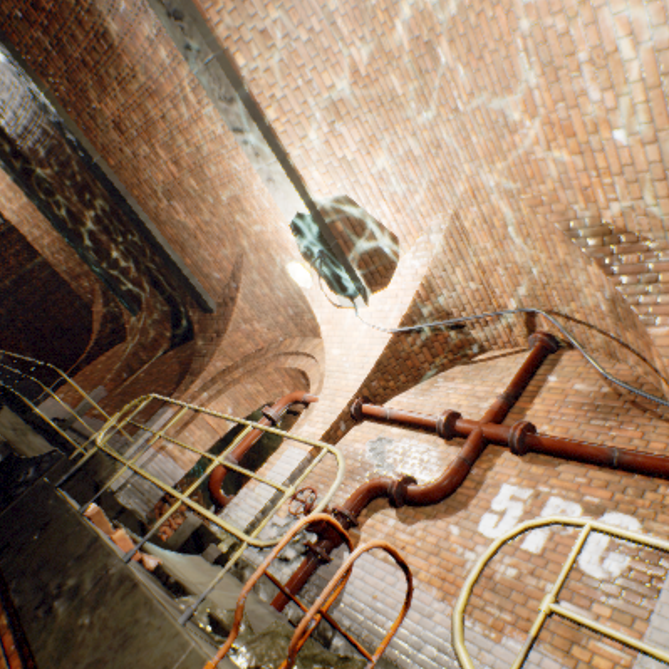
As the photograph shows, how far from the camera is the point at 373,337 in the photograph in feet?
25.0

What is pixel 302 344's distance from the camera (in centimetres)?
1043

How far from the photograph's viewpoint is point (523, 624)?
4.02 m

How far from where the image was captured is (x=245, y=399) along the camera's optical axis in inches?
439

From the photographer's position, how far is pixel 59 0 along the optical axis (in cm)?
847

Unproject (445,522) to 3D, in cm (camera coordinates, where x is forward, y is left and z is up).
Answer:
(527, -114, -193)

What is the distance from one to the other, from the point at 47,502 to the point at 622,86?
5.93 m

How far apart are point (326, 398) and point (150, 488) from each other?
15.1 feet

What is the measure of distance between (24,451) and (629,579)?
8.55 m

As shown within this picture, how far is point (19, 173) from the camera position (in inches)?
553

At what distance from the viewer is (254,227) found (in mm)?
9234

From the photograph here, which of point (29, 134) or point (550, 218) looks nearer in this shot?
point (550, 218)

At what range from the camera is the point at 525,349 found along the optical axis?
6.82 meters

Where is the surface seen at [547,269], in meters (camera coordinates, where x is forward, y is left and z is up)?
(5.80, -2.33, 0.69)

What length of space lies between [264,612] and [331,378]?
3.68m

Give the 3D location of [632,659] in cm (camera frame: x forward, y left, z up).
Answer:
(343, -207, -225)

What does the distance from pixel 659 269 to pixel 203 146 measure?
6634 millimetres

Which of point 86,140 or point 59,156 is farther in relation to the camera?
point 59,156

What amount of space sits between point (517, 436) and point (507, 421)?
0.62 meters

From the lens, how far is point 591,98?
14.0ft

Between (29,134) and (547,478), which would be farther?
(29,134)

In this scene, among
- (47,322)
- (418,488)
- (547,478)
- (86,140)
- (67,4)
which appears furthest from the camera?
(47,322)

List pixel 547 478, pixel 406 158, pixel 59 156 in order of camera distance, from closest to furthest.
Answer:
1. pixel 547 478
2. pixel 406 158
3. pixel 59 156
